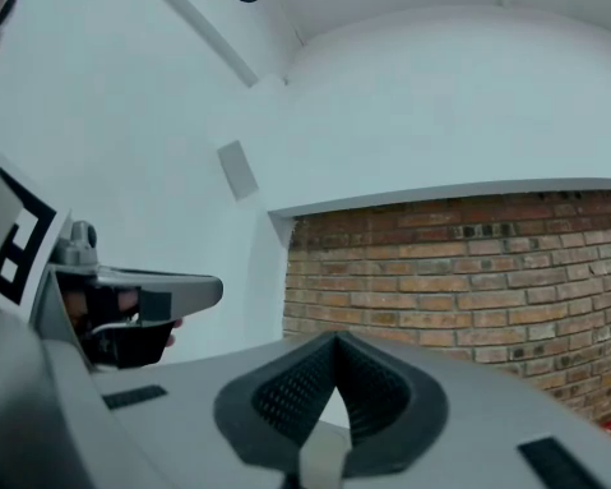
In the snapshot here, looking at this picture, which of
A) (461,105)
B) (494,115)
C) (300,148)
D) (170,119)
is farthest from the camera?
(300,148)

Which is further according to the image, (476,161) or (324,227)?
(324,227)

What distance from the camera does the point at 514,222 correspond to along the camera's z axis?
0.419 meters

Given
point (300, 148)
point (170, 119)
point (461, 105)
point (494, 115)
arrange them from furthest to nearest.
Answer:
point (300, 148) > point (170, 119) > point (461, 105) > point (494, 115)

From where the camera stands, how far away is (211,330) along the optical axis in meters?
0.686

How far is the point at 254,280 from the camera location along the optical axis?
2.367 ft

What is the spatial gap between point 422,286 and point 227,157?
0.895 metres

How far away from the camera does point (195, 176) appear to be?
2.242 ft

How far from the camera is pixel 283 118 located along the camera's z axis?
923 millimetres

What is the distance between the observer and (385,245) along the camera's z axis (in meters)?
0.657

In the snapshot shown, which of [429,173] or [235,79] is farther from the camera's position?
[235,79]

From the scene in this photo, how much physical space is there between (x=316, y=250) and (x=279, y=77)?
1.149 m

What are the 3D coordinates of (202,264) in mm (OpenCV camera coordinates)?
(-388, 78, 694)

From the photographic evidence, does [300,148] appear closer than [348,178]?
No

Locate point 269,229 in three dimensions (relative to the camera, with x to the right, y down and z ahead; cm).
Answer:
(-15.1, -6.3, 80.9)

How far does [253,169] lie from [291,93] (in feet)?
2.167

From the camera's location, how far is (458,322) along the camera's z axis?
1.530 ft

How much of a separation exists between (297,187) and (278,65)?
999 mm

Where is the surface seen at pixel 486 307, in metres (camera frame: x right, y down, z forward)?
(0.551, 0.207, 0.427)

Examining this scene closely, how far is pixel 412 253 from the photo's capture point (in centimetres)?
60.0

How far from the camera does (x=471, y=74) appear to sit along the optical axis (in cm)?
44.0

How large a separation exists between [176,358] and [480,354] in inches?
38.40

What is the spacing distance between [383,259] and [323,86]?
962 mm
